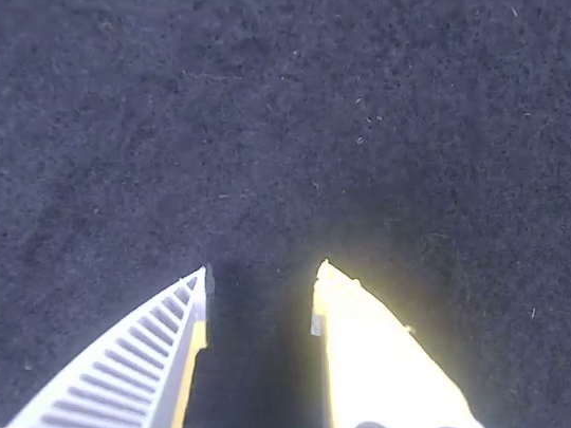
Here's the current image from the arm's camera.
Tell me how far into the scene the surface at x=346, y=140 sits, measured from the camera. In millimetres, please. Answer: 135
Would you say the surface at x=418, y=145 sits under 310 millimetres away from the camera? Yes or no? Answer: Yes.
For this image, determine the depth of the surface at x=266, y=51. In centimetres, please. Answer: 12.7
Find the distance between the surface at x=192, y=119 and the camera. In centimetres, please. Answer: 12.3
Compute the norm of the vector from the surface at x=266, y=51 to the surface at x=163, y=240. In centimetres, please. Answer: 5.7
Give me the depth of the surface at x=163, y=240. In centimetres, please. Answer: 12.4
